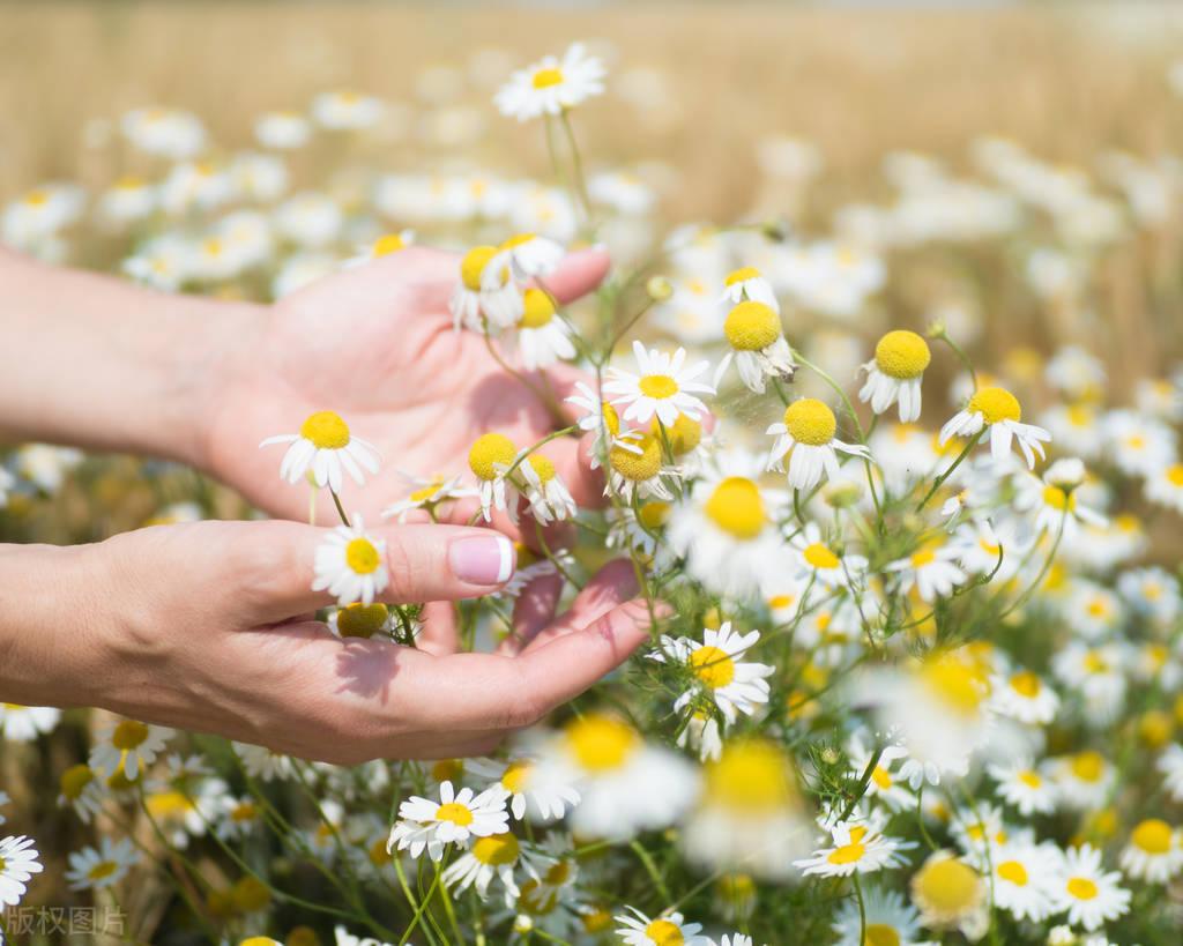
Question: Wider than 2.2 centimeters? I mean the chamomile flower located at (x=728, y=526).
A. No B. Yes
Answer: B

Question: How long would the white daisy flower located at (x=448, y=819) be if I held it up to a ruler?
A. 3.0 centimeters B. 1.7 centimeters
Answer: A

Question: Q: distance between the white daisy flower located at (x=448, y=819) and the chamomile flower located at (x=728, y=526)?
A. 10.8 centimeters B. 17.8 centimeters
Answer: A

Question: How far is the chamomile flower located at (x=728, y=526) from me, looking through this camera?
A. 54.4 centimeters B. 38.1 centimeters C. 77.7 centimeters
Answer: B

